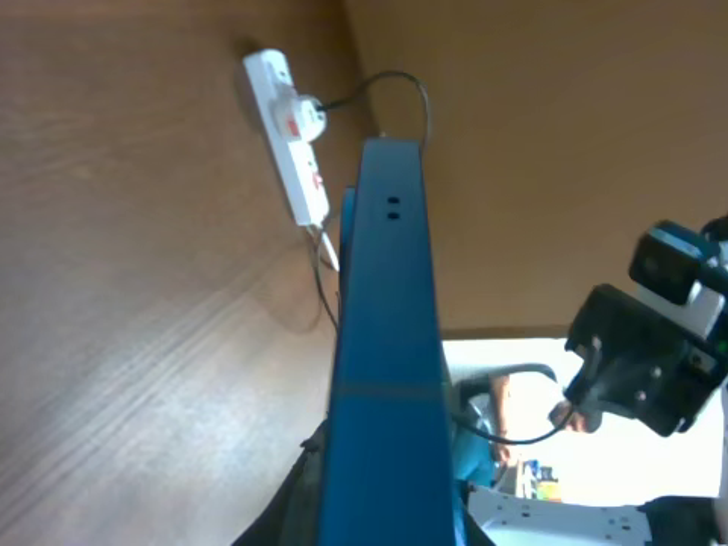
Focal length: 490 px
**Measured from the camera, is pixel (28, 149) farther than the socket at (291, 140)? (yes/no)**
No.

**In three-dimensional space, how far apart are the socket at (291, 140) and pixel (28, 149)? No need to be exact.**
29 cm.

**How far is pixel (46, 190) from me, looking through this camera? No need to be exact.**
33 cm.

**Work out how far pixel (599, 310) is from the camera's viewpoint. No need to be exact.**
35 cm.

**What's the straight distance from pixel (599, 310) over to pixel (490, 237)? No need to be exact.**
65 cm.

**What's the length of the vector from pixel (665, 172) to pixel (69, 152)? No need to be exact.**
87 cm.

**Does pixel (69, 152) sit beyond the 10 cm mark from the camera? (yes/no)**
Yes.

